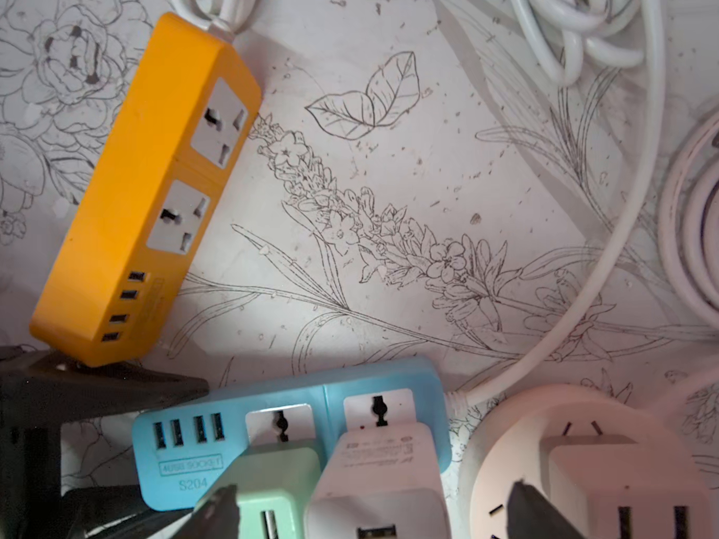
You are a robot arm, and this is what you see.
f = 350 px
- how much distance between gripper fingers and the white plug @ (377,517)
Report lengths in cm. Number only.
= 2.1
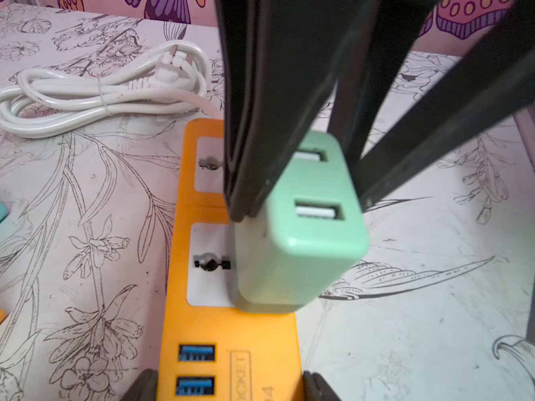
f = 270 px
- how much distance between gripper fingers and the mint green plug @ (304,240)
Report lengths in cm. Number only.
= 6.2
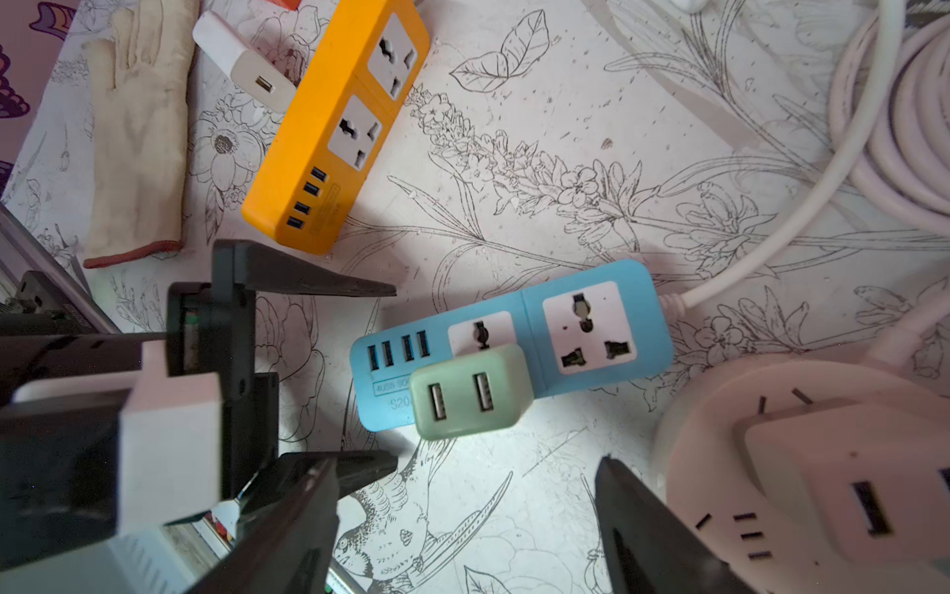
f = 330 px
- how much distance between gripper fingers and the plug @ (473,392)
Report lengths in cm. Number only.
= 3.0
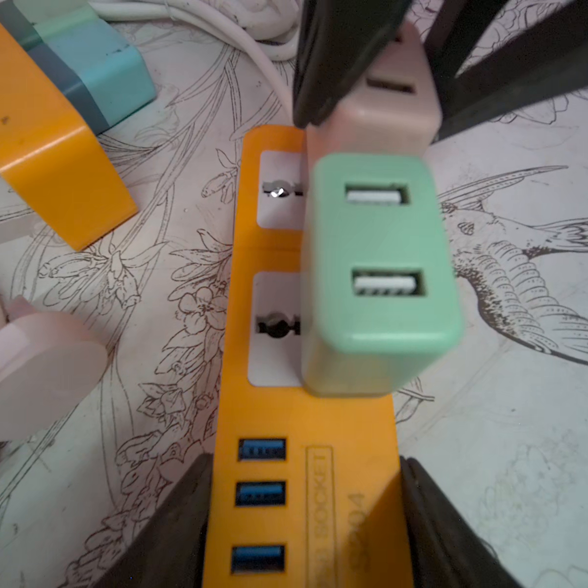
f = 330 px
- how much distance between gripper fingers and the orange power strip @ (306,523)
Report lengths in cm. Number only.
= 2.2
